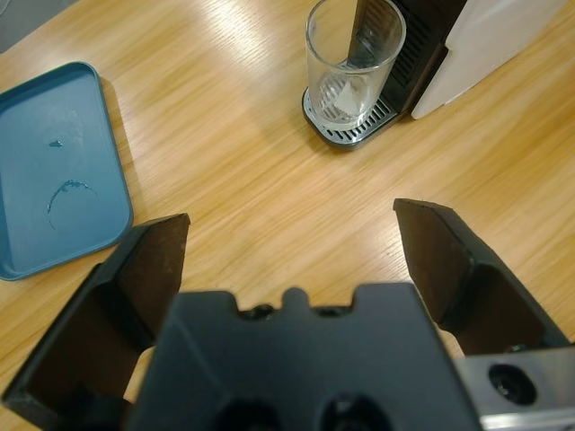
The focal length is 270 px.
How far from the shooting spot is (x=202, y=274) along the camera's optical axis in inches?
10.85

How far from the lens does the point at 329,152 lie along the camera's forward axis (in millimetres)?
292

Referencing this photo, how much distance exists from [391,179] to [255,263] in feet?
0.553

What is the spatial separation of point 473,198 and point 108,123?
1.334 ft

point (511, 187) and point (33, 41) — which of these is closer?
point (511, 187)

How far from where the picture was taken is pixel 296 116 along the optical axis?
11.88 inches

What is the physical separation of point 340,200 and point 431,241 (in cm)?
19.2

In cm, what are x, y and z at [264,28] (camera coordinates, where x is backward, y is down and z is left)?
(-32.4, -24.9, 3.5)

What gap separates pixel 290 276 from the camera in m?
0.271

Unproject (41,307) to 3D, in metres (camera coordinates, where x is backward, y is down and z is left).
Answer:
(-0.277, 0.079, 0.266)

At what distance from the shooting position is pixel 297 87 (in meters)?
0.308

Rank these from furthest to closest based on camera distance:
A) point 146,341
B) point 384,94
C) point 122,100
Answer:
point 122,100
point 384,94
point 146,341

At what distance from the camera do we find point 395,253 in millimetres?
270

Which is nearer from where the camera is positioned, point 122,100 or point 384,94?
point 384,94

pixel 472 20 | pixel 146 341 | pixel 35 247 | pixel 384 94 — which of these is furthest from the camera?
pixel 35 247

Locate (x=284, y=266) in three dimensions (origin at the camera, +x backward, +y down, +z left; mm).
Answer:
(-273, 34, 9)

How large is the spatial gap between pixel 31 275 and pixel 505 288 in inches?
15.49

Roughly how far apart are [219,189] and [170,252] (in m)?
0.198

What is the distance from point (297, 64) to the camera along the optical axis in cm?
31.3

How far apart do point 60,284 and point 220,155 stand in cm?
21.8

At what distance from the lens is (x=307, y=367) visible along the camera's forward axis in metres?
0.044

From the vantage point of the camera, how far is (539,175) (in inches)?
10.87
